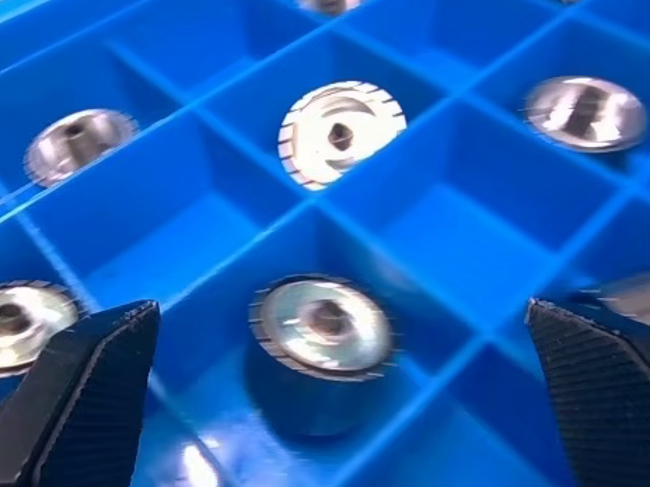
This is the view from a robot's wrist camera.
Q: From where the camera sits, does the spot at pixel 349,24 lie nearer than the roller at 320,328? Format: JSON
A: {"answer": false}
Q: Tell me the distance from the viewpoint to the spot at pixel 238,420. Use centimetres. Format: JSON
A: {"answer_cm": 13.7}
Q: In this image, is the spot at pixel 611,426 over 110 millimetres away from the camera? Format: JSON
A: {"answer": false}
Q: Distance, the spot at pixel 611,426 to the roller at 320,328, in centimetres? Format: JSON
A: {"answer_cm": 6.4}
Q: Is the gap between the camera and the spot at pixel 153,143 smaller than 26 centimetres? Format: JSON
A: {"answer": true}
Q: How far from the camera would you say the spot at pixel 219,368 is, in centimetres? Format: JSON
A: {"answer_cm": 14.5}
